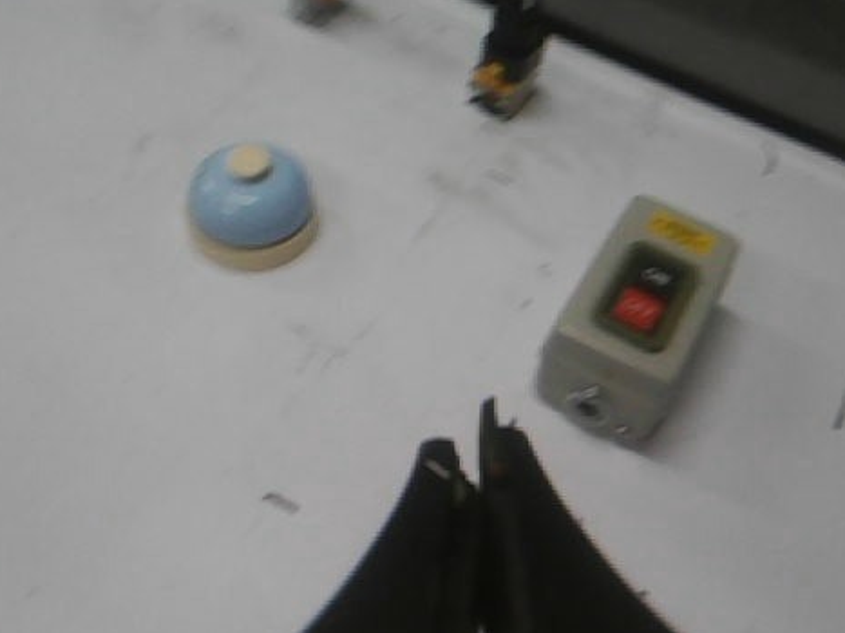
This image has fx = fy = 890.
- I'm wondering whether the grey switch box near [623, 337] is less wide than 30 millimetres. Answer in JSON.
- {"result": false}
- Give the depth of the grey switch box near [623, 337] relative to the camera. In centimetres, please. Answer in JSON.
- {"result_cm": 36.0}
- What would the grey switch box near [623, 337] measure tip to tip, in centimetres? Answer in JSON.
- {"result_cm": 11.0}
